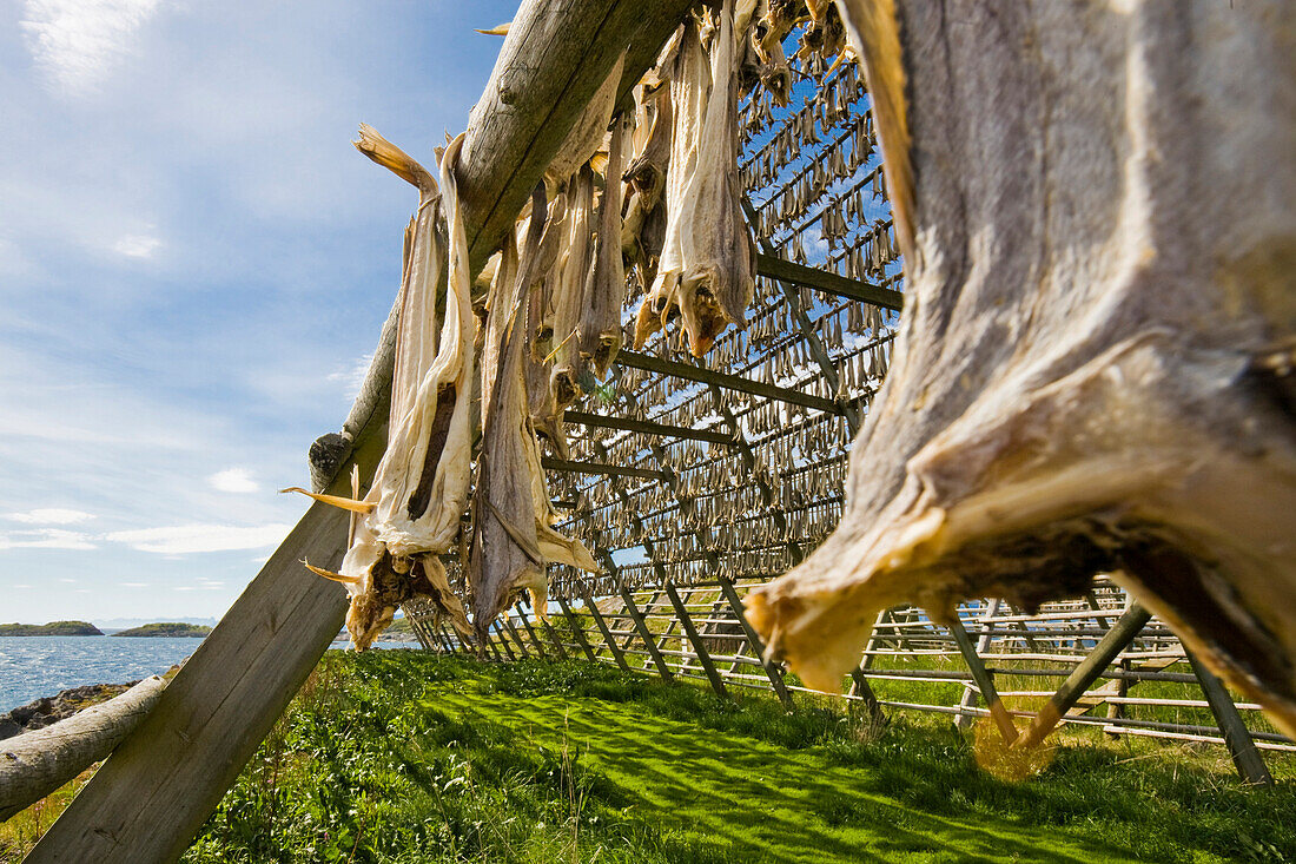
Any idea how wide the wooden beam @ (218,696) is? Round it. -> roughly 7 in
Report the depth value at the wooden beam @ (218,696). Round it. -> The depth is 52 in.
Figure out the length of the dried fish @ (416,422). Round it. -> 23 in end to end.
